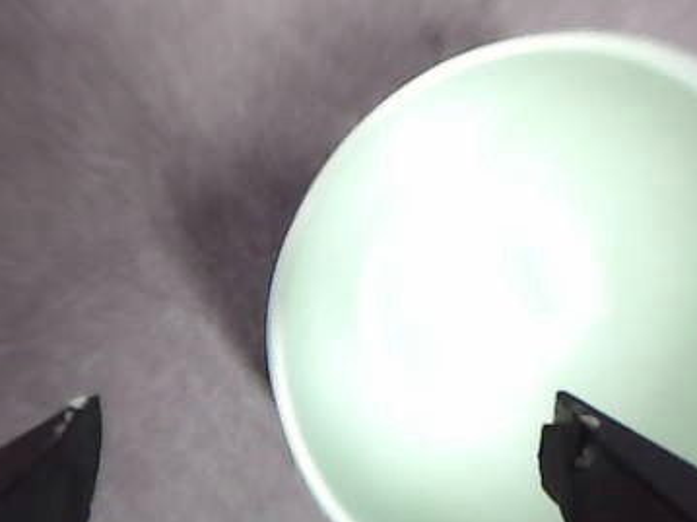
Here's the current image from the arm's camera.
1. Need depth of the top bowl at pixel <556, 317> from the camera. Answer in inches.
The top bowl at pixel <556, 317> sits about 11.6 in away.
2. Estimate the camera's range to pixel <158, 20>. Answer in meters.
Looks like 0.295 m.
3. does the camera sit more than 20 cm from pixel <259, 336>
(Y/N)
Y
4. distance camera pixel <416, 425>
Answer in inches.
Roughly 10.9 in.
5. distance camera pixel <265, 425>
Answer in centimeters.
Looks like 28.4 cm.
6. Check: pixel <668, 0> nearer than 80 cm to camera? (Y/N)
Y
